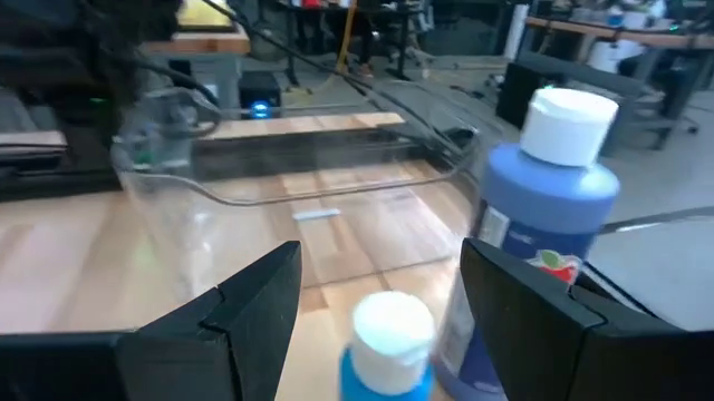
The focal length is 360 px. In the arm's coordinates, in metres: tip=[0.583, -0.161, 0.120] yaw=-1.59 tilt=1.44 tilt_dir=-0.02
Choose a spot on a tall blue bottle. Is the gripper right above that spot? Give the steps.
Tall blue bottle: at (547, 212)
Where the gripper would land: (385, 318)
Offset right in the picture ≈ 0.059 m
Offset up in the picture ≈ 0.025 m
Picture right, in the arm's axes = (cos(yaw), sin(yaw)) = (cos(-1.59), sin(-1.59)) = (-0.019, -1.000)
Picture up, in the arm's axes = (-sin(yaw), cos(yaw)) = (1.000, -0.019)
Move = offset right × picture right + offset up × picture up = 0.059 × (-0.019, -1.000) + 0.025 × (1.000, -0.019) = (0.024, -0.059) m
Goal = tip + move = (0.583, -0.161) + (0.024, -0.059) = (0.607, -0.220) m
Distance to move = √(0.024² + (-0.059)²) = 0.064 m
Lined up (within 0.02 m)? 0.064 ≥ 0.02, so no
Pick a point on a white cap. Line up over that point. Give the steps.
White cap: at (391, 335)
Where the gripper would land: (385, 318)
Offset right in the picture ≈ 0.001 m
Offset up in the picture ≈ -0.007 m
Picture right, in the arm's axes = (cos(yaw), sin(yaw)) = (cos(-1.59), sin(-1.59)) = (-0.019, -1.000)
Picture up, in the arm's axes = (-sin(yaw), cos(yaw)) = (1.000, -0.019)
Move = offset right × picture right + offset up × picture up = 0.001 × (-0.019, -1.000) + (-0.007) × (1.000, -0.019) = (-0.007, -0.001) m
Goal = tip + move = (0.583, -0.161) + (-0.007, -0.001) = (0.576, -0.162) m
Distance to move = √((-0.007)² + (-0.001)²) = 0.007 m
Lined up already (within 0.02 m)? 0.007 < 0.02, so yes
